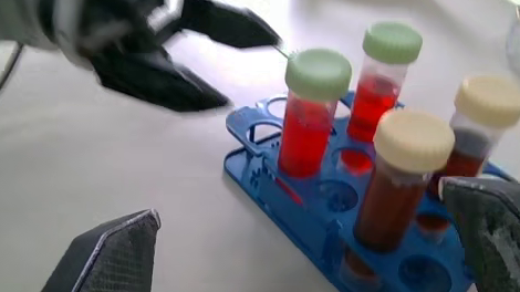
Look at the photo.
Q1. If I tell you to grab whichever is farther left in the image, which do you take, the green cap located at (x=388, y=42) or the cream cap located at (x=492, y=101)? Format: JSON
A1. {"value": "the green cap"}

Q2. Which way in the image should the green cap located at (x=388, y=42) be dragged so it ends up nearer the cream cap located at (x=492, y=101), left or right? Format: JSON
A2. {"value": "right"}

